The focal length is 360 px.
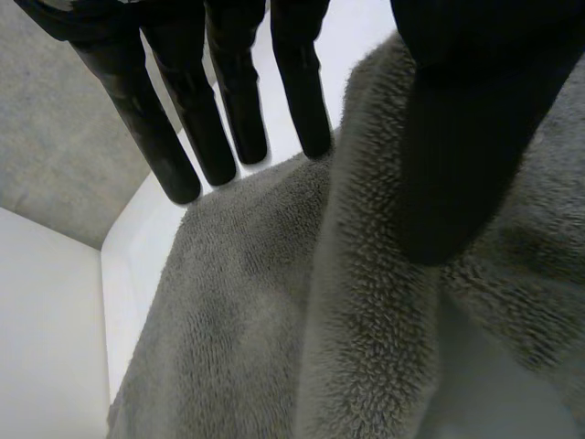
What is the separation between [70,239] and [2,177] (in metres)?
0.133

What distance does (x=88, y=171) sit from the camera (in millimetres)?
598

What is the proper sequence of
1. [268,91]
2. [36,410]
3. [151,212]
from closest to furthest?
[36,410]
[268,91]
[151,212]

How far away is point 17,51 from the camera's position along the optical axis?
503mm

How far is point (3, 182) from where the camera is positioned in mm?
549

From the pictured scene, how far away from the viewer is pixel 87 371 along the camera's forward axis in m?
0.364

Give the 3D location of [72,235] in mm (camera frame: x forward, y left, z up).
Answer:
(618, 383, -23)

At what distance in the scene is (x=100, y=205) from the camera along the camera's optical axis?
62.5cm

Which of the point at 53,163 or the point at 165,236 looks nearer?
the point at 165,236

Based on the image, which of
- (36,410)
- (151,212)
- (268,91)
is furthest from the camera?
(151,212)

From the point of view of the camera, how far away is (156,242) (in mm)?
454

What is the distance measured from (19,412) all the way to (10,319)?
0.379ft

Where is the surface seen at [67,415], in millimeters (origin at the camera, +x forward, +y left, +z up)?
(310, 197, -168)

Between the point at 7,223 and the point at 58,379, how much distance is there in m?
0.304

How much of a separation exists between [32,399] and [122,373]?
73 millimetres

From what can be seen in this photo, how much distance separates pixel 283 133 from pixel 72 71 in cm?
39.6

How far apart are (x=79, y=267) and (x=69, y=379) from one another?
23.4cm

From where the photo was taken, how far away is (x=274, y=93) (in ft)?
1.388

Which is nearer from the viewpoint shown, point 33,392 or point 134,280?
point 33,392

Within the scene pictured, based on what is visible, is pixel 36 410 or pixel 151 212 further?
pixel 151 212

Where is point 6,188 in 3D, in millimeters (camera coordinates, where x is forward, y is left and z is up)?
(555, 447, 53)

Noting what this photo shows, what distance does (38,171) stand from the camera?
566 mm

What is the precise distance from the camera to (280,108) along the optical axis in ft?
1.298
